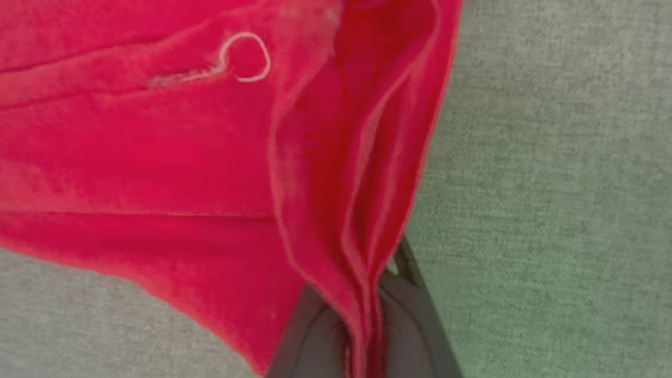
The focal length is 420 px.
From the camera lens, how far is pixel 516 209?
10.4 cm

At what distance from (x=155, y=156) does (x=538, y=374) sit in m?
0.11

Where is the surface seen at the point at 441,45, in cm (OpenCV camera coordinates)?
(2.5, -3.3, 9.5)

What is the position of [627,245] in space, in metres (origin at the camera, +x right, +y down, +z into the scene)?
(0.071, 0.014, 0.100)

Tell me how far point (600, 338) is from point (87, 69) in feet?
0.49

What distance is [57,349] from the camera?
0.14 meters

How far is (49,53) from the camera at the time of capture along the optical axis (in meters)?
0.11

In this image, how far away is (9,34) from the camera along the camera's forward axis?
0.11m

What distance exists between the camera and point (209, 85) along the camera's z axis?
105mm

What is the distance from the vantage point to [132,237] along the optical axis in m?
0.12

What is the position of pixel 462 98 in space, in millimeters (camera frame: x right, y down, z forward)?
(31, -22, 101)

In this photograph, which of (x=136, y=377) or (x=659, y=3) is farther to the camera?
(x=136, y=377)

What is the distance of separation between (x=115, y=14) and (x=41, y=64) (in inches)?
0.99

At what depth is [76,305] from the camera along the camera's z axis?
132mm

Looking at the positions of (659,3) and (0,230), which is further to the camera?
(0,230)

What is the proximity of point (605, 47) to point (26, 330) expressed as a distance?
0.18 m

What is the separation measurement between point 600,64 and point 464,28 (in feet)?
0.11

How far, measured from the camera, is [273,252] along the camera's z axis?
0.11m

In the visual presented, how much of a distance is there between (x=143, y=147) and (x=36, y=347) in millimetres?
78

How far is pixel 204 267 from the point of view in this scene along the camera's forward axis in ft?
0.37
